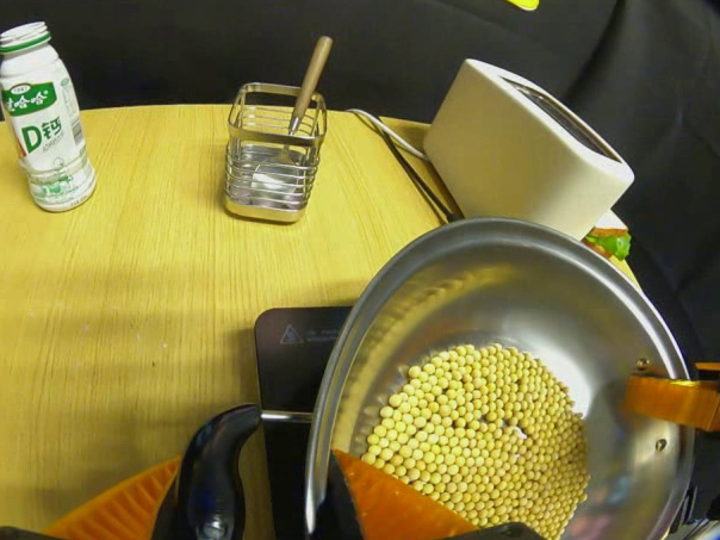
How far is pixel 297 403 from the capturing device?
170 mm

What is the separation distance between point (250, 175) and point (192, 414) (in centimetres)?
21.0

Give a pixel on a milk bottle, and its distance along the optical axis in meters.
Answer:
(45,131), 0.196 meters

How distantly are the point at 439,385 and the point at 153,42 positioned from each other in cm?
57.0

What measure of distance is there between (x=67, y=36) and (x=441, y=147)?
1.733ft

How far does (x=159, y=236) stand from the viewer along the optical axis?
0.276m

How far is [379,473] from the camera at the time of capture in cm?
11.7

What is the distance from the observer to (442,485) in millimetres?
170

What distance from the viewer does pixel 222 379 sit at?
21.5cm

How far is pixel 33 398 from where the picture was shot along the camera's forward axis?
160mm

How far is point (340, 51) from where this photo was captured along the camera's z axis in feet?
1.599

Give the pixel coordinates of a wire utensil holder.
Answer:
(274, 149)

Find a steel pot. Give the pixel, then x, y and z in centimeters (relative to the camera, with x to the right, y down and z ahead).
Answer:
(504, 292), at (9.5, 1.5, 23.5)

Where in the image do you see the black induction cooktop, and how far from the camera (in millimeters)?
[290, 352], 186 millimeters

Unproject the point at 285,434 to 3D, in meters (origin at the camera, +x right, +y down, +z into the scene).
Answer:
(-0.030, 0.084, 0.155)

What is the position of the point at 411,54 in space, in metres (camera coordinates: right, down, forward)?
(0.106, -0.372, 0.502)

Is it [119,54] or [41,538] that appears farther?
[119,54]

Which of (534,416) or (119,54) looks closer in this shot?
(534,416)

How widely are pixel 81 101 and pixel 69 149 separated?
30.6 cm

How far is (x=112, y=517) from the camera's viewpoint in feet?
0.218

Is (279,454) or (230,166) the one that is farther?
(230,166)
